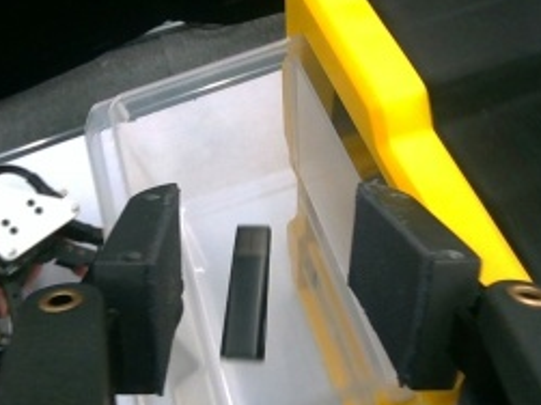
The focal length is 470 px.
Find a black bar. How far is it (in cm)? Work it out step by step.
Position in the image: (246, 291)
Edges: (242, 357), (252, 224)
Size in pixels = sqrt((252 - 242)^2 + (357 - 224)^2) = 133 px
Real size ≈ 5.9 cm
Distance from the camera = focal length * real size / size in pixels = 470 * 5.9 / 133 = 20.8 cm
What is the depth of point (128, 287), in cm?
8.1
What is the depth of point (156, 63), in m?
1.355
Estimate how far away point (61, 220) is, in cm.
32.1
